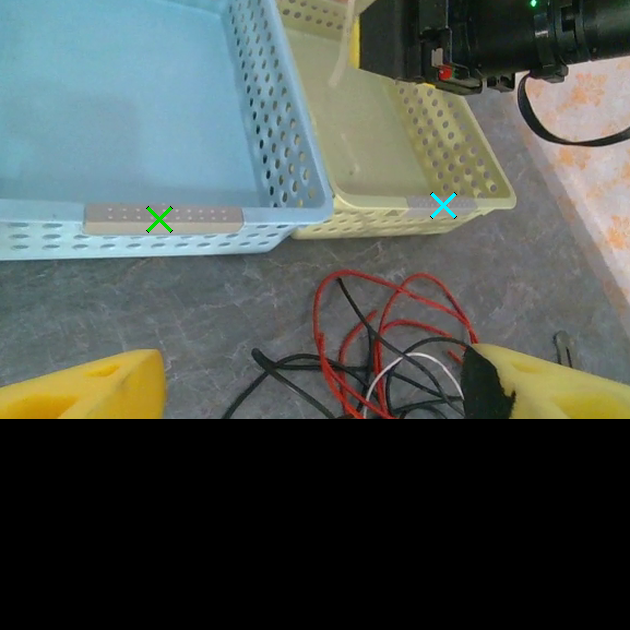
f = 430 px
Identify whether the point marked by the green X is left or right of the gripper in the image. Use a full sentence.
From the hand's current position, the point marked by the green X is to the left.

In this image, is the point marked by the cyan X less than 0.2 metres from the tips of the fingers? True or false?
False.

